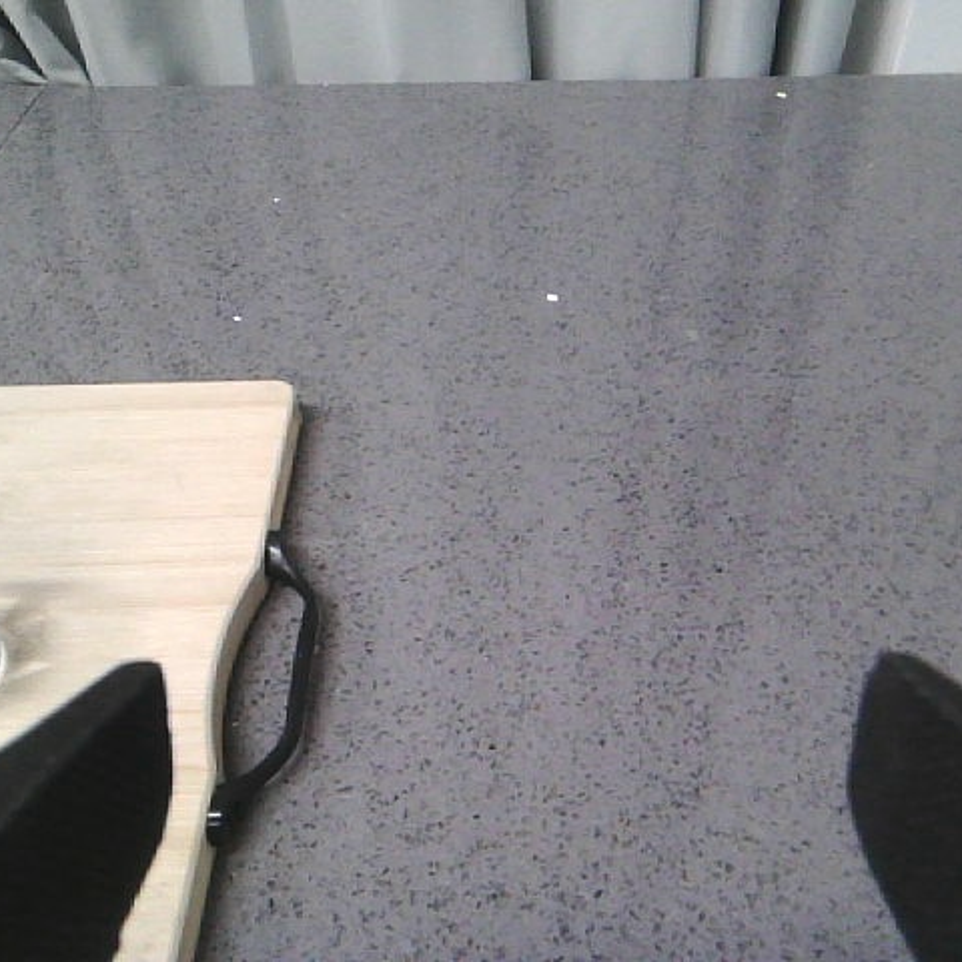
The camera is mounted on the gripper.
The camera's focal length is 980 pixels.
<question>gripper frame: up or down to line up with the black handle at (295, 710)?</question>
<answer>down</answer>
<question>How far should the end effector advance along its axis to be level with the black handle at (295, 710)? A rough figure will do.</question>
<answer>roughly 16 cm</answer>
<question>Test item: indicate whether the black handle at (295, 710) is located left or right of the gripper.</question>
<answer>left</answer>
